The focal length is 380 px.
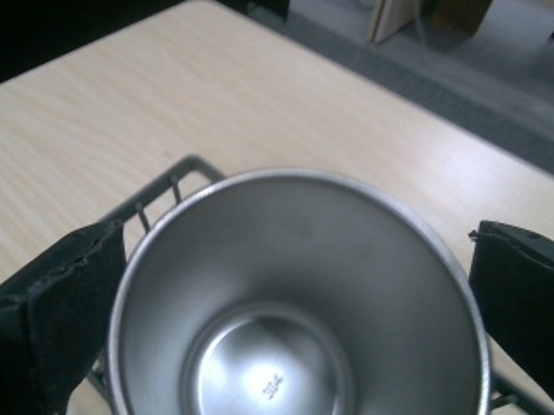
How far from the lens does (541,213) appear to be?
0.299 m

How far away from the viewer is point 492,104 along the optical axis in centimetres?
140.0

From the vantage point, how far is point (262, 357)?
0.340 ft

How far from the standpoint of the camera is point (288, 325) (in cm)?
10.9

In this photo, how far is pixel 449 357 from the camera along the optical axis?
0.081 meters

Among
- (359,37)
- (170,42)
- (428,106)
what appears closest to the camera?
(170,42)

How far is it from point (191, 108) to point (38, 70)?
0.165 m

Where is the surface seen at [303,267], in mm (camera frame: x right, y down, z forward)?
(7, 16, 102)

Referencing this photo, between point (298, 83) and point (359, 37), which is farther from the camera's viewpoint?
point (359, 37)

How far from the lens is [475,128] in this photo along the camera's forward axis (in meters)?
1.315

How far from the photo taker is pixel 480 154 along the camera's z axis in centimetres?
33.3

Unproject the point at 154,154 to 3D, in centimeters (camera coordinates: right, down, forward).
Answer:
(-10.1, -4.4, 30.8)

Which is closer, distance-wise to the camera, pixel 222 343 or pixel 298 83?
pixel 222 343

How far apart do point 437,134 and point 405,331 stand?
0.294 m

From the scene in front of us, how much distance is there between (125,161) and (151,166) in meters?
0.023

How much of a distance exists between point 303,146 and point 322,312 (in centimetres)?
23.4

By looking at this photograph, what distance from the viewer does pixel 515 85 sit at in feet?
4.851

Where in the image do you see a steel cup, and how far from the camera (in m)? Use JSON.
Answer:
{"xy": [298, 293], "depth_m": 0.106}
